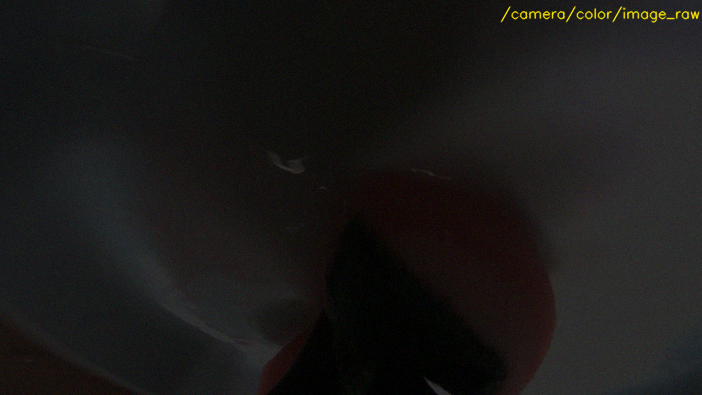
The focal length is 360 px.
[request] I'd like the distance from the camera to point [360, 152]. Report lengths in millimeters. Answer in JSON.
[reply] {"answer_mm": 81}
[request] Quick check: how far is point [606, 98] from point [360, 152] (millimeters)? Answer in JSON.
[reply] {"answer_mm": 50}
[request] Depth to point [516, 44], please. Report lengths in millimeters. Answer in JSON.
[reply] {"answer_mm": 65}
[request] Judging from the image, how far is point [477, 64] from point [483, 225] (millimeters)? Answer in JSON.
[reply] {"answer_mm": 37}
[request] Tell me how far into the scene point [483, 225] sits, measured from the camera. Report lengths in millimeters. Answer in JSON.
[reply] {"answer_mm": 85}
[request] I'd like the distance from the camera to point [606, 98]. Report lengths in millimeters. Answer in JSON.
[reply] {"answer_mm": 69}
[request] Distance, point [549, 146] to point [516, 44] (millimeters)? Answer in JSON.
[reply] {"answer_mm": 25}
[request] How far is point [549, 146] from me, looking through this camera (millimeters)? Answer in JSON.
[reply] {"answer_mm": 77}
